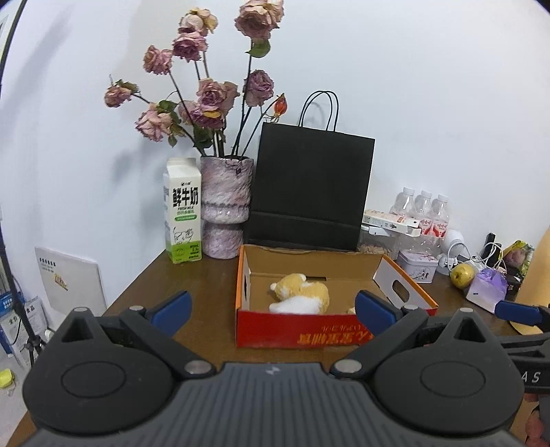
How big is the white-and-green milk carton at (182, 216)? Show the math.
Actual size ≈ 23.8 cm
Opposite edges: (182, 157), (183, 262)
Apparent size = √((183 − 182)² + (262 − 157)²) = 105 px
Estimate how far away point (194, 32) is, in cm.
34.2
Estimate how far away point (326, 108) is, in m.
0.605
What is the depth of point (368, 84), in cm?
57.4
